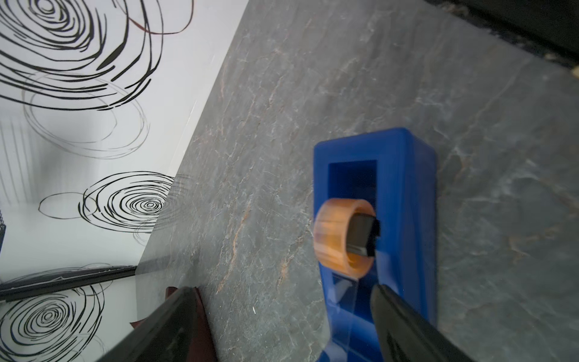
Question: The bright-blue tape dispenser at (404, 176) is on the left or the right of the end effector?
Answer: right

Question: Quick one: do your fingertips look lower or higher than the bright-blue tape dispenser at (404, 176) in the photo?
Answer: lower

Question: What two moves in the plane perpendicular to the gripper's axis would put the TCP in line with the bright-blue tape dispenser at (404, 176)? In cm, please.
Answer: right 5.7 cm, up 4.6 cm

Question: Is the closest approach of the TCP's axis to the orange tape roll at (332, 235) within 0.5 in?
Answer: no

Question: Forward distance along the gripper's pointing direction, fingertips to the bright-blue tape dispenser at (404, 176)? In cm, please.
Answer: around 2.6 cm

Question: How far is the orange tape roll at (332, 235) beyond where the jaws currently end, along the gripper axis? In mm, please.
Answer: around 24 mm

